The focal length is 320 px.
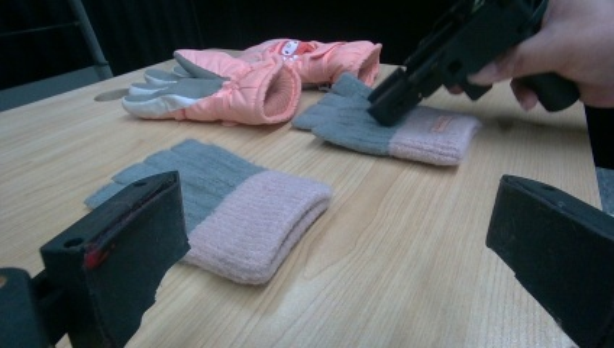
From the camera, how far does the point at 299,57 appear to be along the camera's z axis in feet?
1.23

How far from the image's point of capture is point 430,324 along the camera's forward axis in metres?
0.14

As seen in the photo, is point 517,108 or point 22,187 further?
point 517,108

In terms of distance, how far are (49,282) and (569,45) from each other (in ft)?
0.91

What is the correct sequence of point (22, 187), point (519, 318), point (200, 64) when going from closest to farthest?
point (519, 318) → point (22, 187) → point (200, 64)

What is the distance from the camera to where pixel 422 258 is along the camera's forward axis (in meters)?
0.17

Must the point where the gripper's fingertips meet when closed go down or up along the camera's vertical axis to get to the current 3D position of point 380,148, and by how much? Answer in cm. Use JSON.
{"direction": "up", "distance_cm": 2.8}

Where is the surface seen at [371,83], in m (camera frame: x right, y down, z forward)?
(0.078, -0.111, 0.383)

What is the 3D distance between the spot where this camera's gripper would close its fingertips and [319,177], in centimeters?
11.9

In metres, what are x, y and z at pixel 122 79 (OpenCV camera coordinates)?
(-0.291, -0.150, 0.493)

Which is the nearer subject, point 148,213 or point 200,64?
point 148,213

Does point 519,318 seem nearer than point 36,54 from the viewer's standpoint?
Yes

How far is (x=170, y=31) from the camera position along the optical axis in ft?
4.67

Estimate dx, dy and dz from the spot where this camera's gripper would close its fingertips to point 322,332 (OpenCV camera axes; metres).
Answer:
(-0.003, 0.061, 0.021)

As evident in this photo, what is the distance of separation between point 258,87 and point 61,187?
0.576 feet

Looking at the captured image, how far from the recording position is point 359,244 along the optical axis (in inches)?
6.92

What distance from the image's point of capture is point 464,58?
21.0 cm

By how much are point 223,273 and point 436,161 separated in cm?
16.7

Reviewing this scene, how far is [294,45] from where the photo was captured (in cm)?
38.7

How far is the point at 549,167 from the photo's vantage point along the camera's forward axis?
225mm

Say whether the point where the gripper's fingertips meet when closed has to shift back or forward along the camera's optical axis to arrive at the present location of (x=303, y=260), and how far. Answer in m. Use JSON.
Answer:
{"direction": "forward", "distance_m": 0.055}

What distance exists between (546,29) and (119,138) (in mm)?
365

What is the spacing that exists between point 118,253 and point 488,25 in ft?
0.76

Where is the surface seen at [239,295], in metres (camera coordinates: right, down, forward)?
(-0.033, 0.059, 0.153)

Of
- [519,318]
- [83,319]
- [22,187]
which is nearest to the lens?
[83,319]

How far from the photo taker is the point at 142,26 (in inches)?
55.18

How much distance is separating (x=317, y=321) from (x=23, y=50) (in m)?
1.67
